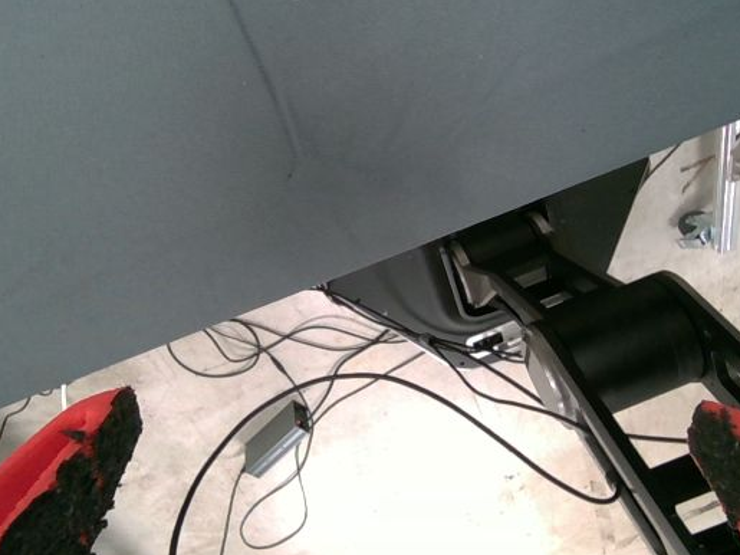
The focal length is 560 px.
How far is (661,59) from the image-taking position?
0.288 meters

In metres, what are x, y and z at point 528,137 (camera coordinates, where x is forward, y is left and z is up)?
(0.295, -0.083, 0.073)

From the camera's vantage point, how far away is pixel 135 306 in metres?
0.297

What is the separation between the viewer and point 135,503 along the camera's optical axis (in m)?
1.624

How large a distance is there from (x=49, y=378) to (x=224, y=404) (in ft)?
4.088

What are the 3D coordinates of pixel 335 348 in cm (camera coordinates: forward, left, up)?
(146.0, 9.0, -18.5)

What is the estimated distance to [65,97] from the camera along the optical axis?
0.788 ft

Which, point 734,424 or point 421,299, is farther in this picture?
point 421,299

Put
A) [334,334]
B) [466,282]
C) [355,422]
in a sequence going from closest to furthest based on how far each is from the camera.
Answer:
1. [466,282]
2. [334,334]
3. [355,422]

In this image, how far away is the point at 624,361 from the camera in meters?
0.562

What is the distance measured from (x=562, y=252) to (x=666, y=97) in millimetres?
640

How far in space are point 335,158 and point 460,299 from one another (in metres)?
0.762

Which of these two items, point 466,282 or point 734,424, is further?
point 466,282

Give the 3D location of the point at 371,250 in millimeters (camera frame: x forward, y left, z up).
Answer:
(308, -1, 15)

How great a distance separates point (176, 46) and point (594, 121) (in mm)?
211

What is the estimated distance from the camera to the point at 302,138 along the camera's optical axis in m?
0.271

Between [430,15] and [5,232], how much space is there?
224 millimetres

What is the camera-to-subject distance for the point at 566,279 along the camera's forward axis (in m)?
0.824

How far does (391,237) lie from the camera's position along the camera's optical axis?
0.307m

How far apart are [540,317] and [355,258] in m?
0.391

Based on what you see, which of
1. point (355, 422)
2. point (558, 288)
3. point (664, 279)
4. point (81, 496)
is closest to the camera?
point (81, 496)

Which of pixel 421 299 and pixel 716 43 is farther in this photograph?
pixel 421 299

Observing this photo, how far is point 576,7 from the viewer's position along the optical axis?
266mm
